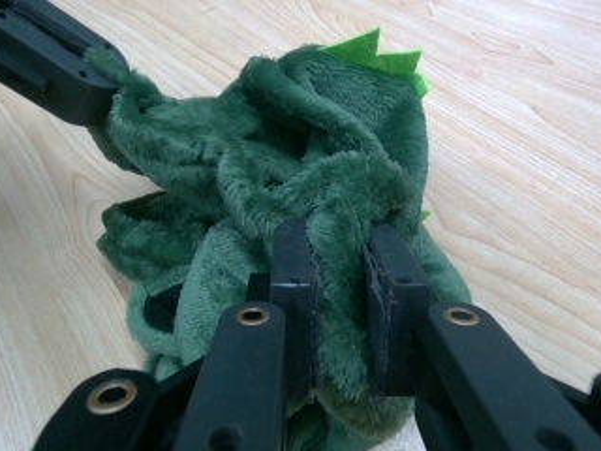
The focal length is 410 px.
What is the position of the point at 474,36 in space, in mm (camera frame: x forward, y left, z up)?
(291, -124, 135)

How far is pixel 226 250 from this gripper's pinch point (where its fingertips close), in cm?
2.9

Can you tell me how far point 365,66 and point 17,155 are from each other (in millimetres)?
235

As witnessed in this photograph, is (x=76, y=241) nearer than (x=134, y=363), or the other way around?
(x=134, y=363)

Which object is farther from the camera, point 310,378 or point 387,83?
point 387,83

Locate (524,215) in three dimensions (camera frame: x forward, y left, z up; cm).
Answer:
(19.6, -10.8, 0.5)

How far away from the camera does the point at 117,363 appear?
0.17 metres

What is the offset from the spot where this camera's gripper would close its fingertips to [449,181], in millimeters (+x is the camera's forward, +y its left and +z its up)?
(99, -70, 31)

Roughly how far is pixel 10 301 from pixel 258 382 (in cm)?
18.8

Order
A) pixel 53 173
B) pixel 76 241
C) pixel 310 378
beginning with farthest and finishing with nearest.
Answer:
1. pixel 53 173
2. pixel 76 241
3. pixel 310 378

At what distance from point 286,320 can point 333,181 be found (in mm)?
38

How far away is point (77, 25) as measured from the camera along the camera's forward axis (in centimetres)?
14.1

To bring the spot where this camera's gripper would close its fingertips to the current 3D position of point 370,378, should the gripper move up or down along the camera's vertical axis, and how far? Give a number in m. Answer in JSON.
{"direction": "down", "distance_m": 0.022}

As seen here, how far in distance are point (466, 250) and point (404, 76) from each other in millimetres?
95

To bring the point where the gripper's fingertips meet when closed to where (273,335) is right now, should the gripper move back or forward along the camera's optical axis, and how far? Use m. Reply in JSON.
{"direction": "back", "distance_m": 0.048}

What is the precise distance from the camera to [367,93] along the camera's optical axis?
124mm

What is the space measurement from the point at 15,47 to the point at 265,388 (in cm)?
13.4

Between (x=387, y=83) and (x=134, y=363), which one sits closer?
(x=387, y=83)

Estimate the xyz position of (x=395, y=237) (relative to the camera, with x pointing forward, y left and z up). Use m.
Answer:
(0.092, -0.021, -0.003)

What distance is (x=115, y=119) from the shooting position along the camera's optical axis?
5.34 inches

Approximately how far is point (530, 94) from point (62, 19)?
247 millimetres

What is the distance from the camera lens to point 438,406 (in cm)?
6.6

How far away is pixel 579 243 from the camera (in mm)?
185

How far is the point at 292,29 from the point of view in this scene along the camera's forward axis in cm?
31.7

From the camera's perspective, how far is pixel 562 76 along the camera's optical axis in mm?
256

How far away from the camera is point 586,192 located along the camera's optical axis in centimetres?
20.1

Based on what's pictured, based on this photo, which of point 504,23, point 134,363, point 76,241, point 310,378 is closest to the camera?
point 310,378
